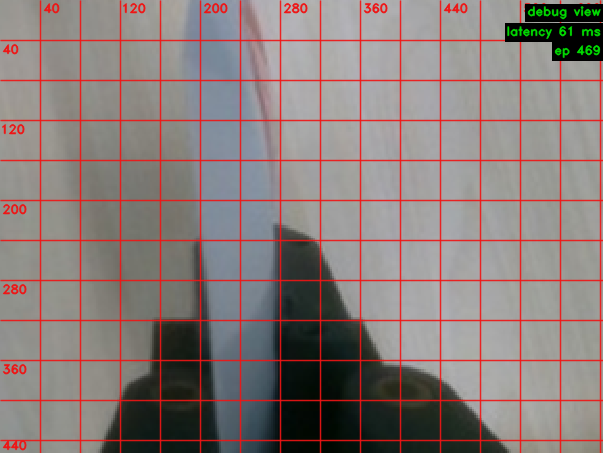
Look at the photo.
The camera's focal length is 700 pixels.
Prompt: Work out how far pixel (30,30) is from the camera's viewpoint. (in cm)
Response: ~29.0 cm.

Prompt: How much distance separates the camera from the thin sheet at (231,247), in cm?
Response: ~8.6 cm.

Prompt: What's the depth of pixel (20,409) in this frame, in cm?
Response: ~28.3 cm.

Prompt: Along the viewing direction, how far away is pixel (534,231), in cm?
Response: ~30.9 cm.

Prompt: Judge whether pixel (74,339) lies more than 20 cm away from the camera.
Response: Yes.

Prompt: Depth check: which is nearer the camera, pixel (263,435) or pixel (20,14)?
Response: Pixel (263,435).

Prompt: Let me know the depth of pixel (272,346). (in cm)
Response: ~8.3 cm.

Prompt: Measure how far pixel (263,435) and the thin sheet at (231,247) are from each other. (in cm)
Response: ~2.3 cm.

